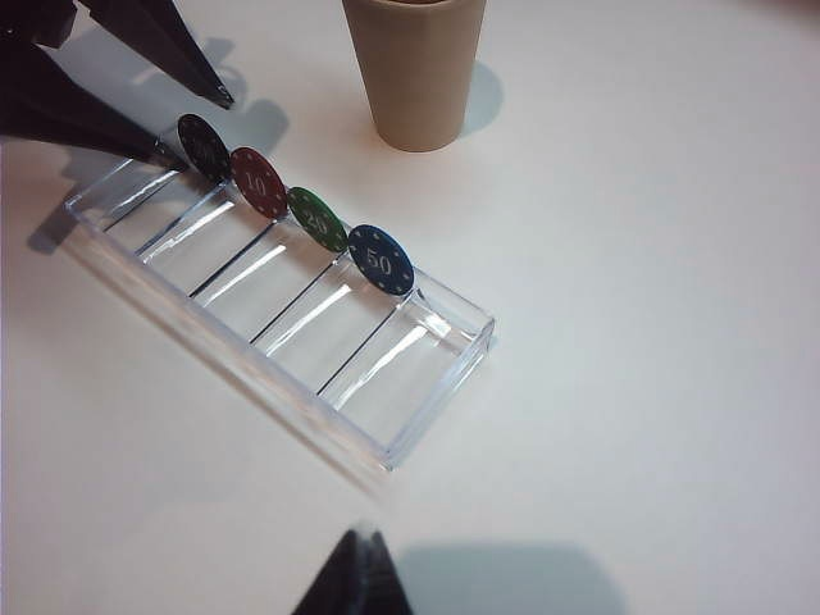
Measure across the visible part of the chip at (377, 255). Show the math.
True span ≈ 3.8 cm
Opposite edges: (352, 230), (411, 289)
Span in pixels = √((411 − 352)² + (289 − 230)²) = 83 px
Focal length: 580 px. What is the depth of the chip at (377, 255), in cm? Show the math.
Depth = focal length × true span / span in pixels = 580 × 3.8 / 83 = 26.6 cm
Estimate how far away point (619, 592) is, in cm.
21.4
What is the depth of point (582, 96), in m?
0.350
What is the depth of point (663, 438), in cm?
24.3
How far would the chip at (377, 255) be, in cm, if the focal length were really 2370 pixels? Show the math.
Depth = focal length × true span / span in pixels = 2370 × 3.8 / 83 = 108.5 cm
